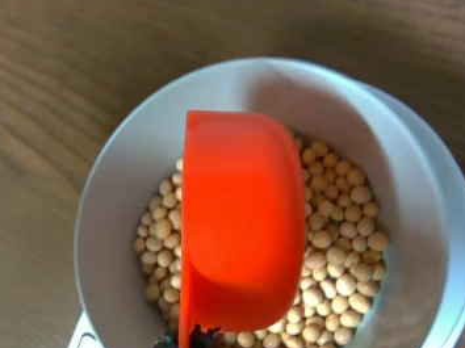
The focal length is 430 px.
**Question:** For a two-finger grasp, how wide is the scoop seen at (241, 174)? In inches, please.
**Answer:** 1.1 in

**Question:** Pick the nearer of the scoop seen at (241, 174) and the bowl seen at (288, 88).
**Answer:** the scoop

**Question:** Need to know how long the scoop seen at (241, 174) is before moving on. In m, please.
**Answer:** 0.054 m

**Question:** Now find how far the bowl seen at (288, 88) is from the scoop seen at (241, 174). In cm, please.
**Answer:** 6.3 cm

